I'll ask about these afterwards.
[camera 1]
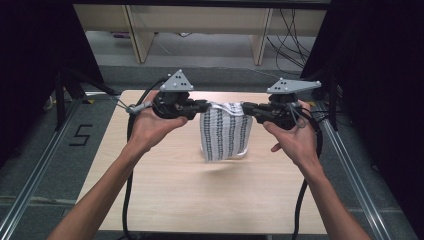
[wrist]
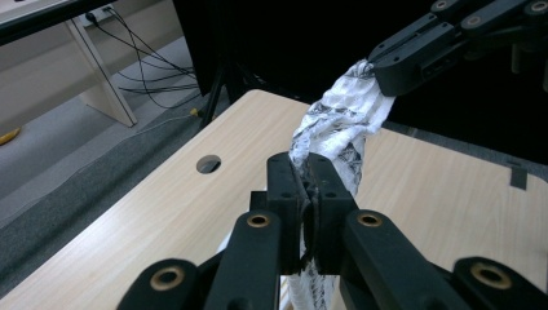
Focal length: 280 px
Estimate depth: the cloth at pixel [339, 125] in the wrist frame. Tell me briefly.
That's 0.15 metres.

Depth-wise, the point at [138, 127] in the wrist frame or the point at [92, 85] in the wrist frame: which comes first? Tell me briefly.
It's the point at [92, 85] in the wrist frame.

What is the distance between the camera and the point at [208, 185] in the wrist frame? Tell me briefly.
The camera is 0.50 metres from the point at [208, 185] in the wrist frame.

